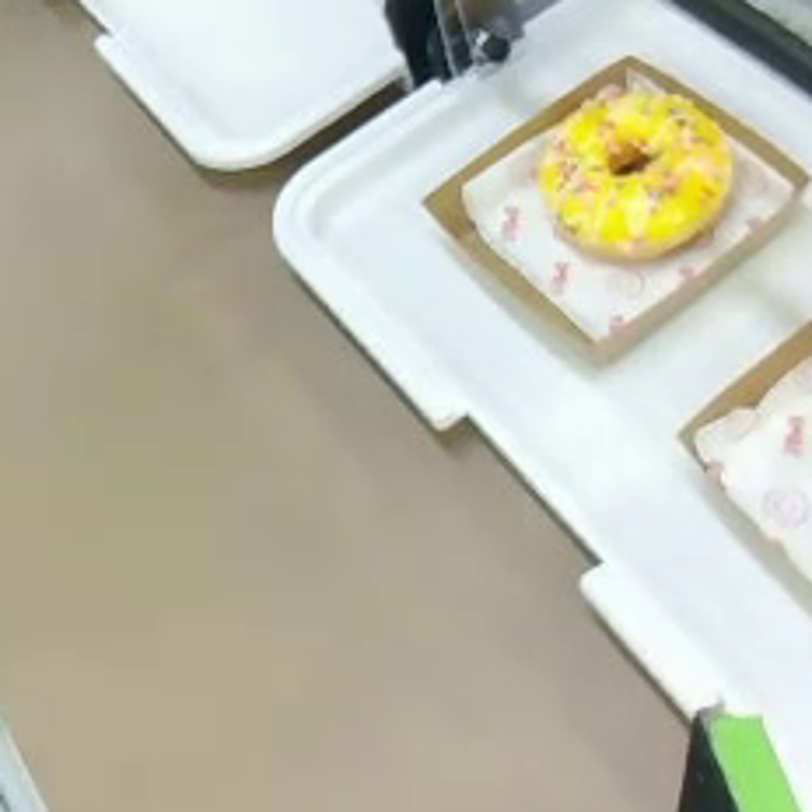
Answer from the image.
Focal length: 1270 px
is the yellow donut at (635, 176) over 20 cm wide no
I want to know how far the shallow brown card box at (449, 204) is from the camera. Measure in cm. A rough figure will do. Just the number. 62
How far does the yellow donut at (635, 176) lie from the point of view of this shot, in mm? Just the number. 584
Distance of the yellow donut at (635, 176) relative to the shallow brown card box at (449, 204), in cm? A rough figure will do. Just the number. 9
